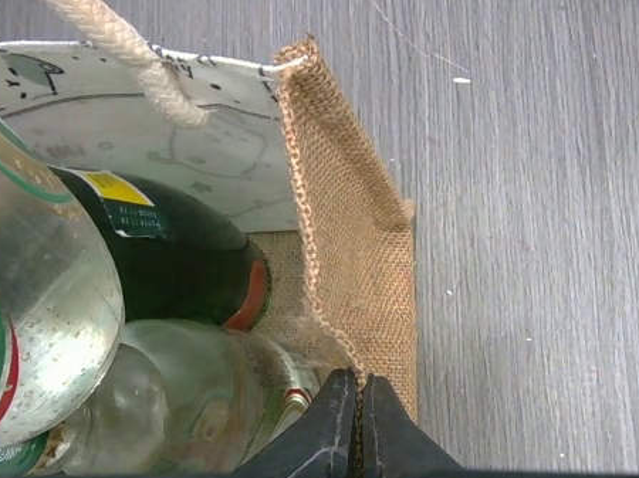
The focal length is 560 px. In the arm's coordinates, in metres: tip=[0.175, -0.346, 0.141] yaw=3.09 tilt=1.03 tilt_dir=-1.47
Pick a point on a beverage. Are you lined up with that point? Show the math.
Beverage: at (189, 267)
Spot straight below the gripper: (425, 389)
Error right in the picture ~ -0.079 m
Error up in the picture ~ 0.045 m
Picture right, in the arm's axes = (cos(yaw), sin(yaw)) = (cos(3.09), sin(3.09)) = (-0.999, 0.052)
Picture up, in the arm's axes = (-sin(yaw), cos(yaw)) = (-0.052, -0.999)
Move = error right * picture right + error up * picture up = -0.079 * (-0.999, 0.052) + 0.045 * (-0.052, -0.999) = (0.077, -0.049) m
New position = tip + move = (0.175, -0.346) + (0.077, -0.049) = (0.252, -0.395) m
Distance to move = sqrt(0.077**2 + (-0.049)**2) = 0.091 m
Lined up (within 0.02 m)? 0.091 >= 0.02, so no
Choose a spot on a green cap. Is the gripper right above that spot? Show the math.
Green cap: at (16, 460)
Spot straight below the gripper: (425, 389)
Error right in the picture ~ -0.072 m
Error up in the picture ~ -0.020 m
Picture right, in the arm's axes = (cos(yaw), sin(yaw)) = (cos(3.09), sin(3.09)) = (-0.999, 0.052)
Picture up, in the arm's axes = (-sin(yaw), cos(yaw)) = (-0.052, -0.999)
Move = error right * picture right + error up * picture up = -0.072 * (-0.999, 0.052) + (-0.020) * (-0.052, -0.999) = (0.073, 0.016) m
New position = tip + move = (0.175, -0.346) + (0.073, 0.016) = (0.248, -0.330) m
Distance to move = sqrt(0.073**2 + 0.016**2) = 0.075 m
Lined up (within 0.02 m)? 0.075 >= 0.02, so no
